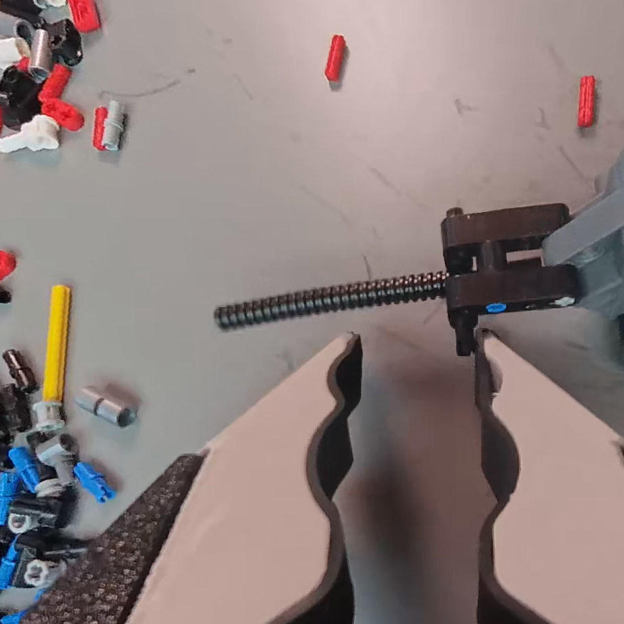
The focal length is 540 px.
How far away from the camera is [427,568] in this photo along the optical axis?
0.13m

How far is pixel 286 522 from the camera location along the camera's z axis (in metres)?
0.08

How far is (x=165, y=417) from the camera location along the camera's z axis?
18.0 cm

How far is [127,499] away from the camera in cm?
17.5

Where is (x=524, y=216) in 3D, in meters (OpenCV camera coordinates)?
(0.052, -0.022, 0.127)

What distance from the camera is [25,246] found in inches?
8.83

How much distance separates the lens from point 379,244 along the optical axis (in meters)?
0.17

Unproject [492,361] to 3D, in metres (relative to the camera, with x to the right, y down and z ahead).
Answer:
(0.041, 0.011, 0.114)

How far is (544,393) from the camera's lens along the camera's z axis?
0.329 ft

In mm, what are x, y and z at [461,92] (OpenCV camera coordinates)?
(50, -68, 180)

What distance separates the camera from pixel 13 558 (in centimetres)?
17.5

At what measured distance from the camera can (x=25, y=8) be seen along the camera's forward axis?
10.14 inches
